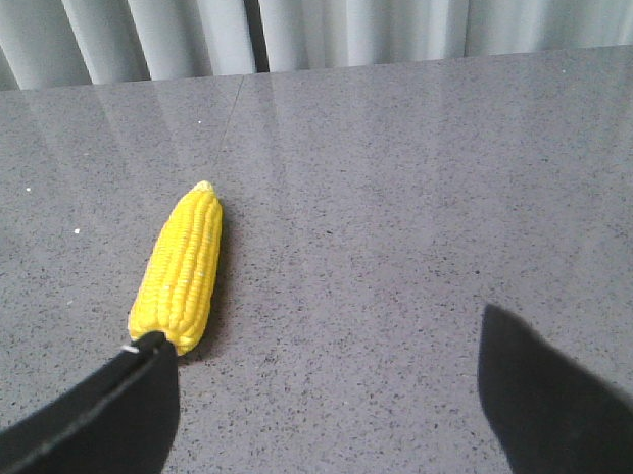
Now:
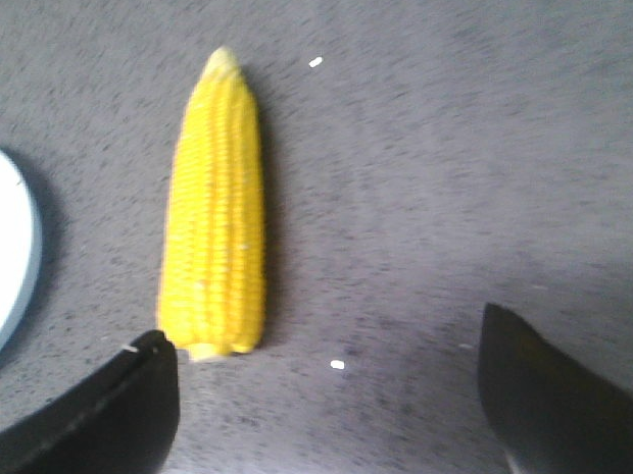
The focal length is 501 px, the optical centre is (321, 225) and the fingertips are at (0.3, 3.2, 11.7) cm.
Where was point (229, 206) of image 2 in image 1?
[196, 251]
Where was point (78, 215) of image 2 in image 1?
[72, 282]
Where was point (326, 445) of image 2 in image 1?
[240, 420]
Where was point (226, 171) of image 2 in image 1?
[197, 233]
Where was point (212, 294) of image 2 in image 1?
[174, 294]
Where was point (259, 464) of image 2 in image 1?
[185, 437]
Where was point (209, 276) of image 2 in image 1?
[174, 284]
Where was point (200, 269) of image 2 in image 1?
[169, 279]
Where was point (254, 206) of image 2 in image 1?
[212, 258]
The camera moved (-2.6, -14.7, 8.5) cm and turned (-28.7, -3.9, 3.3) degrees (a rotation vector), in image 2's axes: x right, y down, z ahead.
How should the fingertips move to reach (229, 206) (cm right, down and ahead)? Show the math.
Same point in image 1: (196, 251)
Lens distortion: small
Without the rotation = (196, 251) rotated by (28.7, 3.9, -3.3) degrees = (215, -7)
Disparity in y = -7 − 206 = -213 px
Pixels from centre = -7 − 225 = -232 px
Depth = (focal length × move down − pixels from centre × move ahead) ÷ disparity = (501 × (-14.7) − (-232) × 8.5) ÷ (-213) = (-7364.7 − (-1972)) ÷ (-213) = -5392.7 ÷ (-213) = 25.3 cm
Right of the camera = (x − centre x) × depth ÷ focal length = (229 − 321) × 25.3 ÷ 501 = -4.6 cm
Down from the camera = (y − centre y) × depth ÷ focal length = (206 − 225) × 25.3 ÷ 501 = -1.0 cm
Offset = (right, down, depth) − fingertips = (-4.6, -1.0, 25.3) − (0.3, 3.2, 11.7) = (-4.9, -4.2, 13.6) cm
Between the fingers? no
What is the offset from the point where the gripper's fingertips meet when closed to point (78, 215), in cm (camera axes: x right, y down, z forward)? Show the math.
Same point in image 1: (72, 282)
Lens distortion: small
Without the rotation = (72, 282) rotated by (28.7, 3.9, -3.3) degrees = (96, 37)
Disparity in y = 37 − 215 = -178 px
Pixels from centre = 37 − 225 = -188 px
Depth = (focal length × move down − pixels from centre × move ahead) ÷ disparity = (501 × (-14.7) − (-188) × 8.5) ÷ (-178) = (-7364.7 − (-1598)) ÷ (-178) = -5766.7 ÷ (-178) = 32.4 cm
Right of the camera = (x − centre x) × depth ÷ focal length = (78 − 321) × 32.4 ÷ 501 = -15.7 cm
Down from the camera = (y − centre y) × depth ÷ focal length = (215 − 225) × 32.4 ÷ 501 = -0.6 cm
Offset = (right, down, depth) − fingertips = (-15.7, -0.6, 32.4) − (0.3, 3.2, 11.7) = (-16.0, -3.8, 20.7) cm
Between the fingers? no
